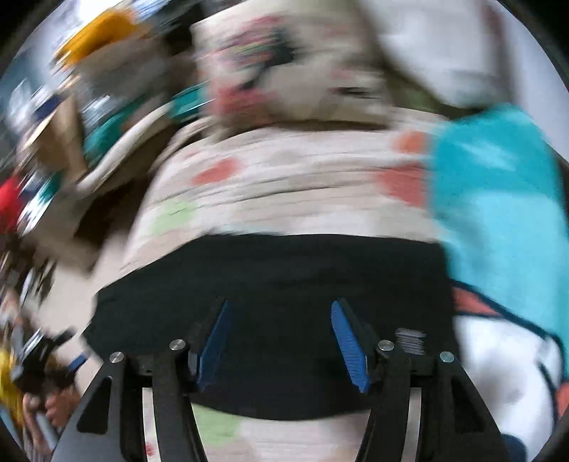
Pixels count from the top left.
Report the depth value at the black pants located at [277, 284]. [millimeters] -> 229 mm.
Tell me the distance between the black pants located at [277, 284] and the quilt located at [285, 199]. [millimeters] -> 132 mm.
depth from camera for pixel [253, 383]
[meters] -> 0.184 m.
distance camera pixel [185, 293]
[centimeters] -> 25.1 cm.
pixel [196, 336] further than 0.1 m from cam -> No.
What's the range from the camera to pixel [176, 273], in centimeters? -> 27.0 cm.
